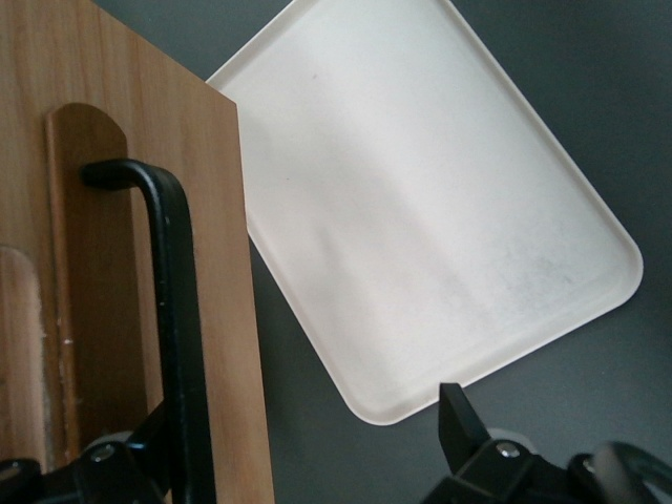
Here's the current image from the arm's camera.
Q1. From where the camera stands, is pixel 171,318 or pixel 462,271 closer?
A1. Pixel 171,318, by the look of it.

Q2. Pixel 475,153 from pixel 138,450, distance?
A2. About 0.321 m.

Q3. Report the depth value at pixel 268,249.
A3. Somewhere near 0.405 m.

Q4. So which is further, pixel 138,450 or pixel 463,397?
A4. It's pixel 463,397.

